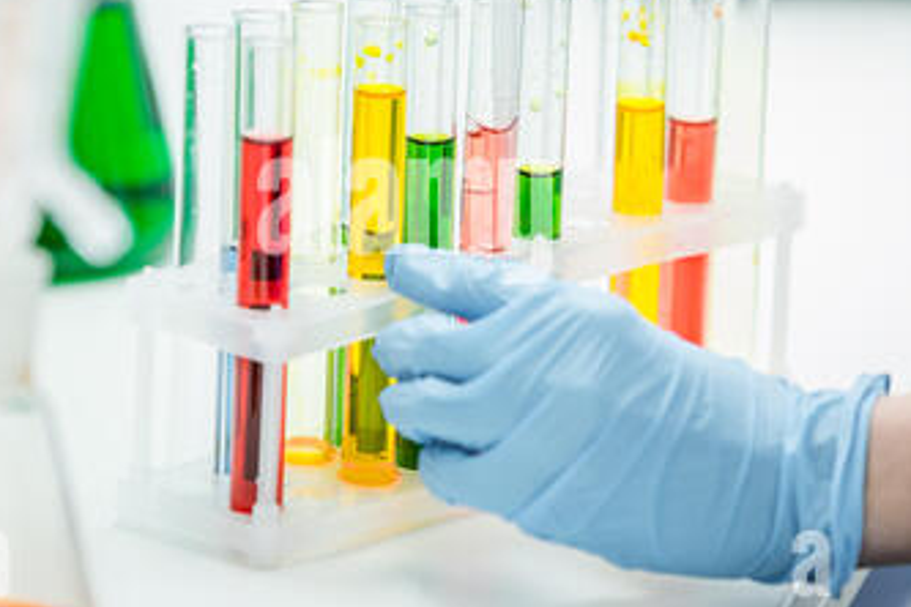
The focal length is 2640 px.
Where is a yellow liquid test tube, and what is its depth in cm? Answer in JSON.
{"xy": [373, 231], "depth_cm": 85.2}
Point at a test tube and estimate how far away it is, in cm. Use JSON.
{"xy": [263, 255], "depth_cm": 82.1}
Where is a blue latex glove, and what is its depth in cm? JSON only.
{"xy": [616, 427], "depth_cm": 80.7}
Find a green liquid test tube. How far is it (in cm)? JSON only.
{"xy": [430, 140], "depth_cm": 86.1}
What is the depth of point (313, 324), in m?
0.810
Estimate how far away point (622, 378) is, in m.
0.812
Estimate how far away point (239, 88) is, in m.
0.820
